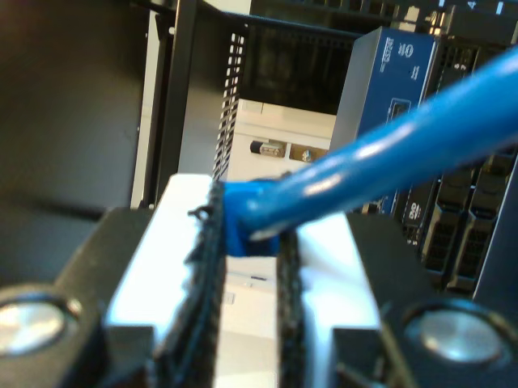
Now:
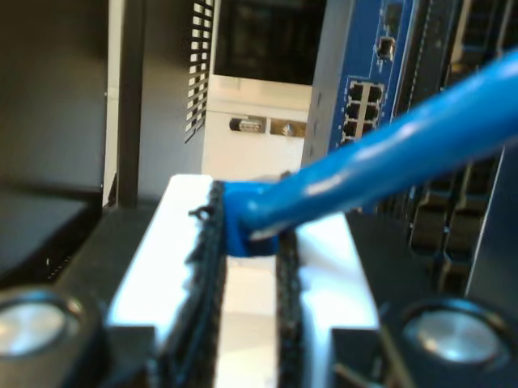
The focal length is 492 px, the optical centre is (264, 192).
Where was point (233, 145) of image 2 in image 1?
[253, 167]
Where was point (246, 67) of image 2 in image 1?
[270, 93]
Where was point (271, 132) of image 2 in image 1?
[290, 157]
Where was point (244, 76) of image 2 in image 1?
[268, 101]
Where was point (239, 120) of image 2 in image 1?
[260, 143]
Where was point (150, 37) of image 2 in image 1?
[189, 117]
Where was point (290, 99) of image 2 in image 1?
[311, 126]
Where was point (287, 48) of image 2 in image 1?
[311, 77]
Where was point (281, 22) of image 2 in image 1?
[307, 51]
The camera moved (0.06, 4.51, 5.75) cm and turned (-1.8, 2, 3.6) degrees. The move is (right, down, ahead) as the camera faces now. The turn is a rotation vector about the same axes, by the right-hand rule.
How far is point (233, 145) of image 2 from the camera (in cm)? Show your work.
Match in image 1: (253, 167)
Lens distortion: small
Without the rotation = (253, 167) rotated by (1.8, -2, -3.6) degrees = (234, 153)
Parallax in y = 153 − 145 = 8 px, too small to triangulate
Depth ≈ 315.2 cm
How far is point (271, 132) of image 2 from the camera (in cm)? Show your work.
Match in image 1: (290, 157)
Lens distortion: small
Without the rotation = (290, 157) rotated by (1.8, -2, -3.6) degrees = (270, 140)
Parallax in y = 140 − 132 = 8 px, too small to triangulate
Depth ≈ 314.2 cm
